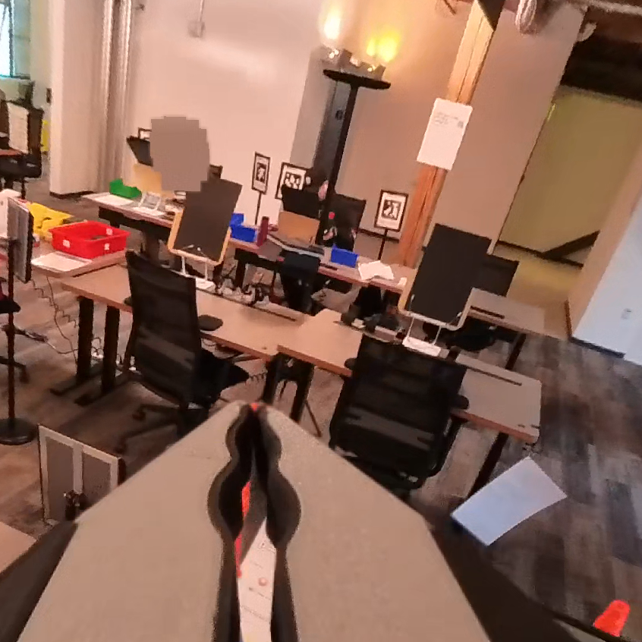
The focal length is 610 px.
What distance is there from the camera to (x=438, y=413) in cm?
269.0

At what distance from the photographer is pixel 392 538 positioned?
0.09 meters

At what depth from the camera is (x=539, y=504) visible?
2.82 m

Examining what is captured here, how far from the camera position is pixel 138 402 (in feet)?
11.97

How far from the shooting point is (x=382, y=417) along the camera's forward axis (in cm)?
278.5

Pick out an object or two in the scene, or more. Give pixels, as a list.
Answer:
- red string (245, 497)

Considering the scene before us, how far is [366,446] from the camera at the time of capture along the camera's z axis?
2828 mm

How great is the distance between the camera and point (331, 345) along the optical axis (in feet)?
10.18
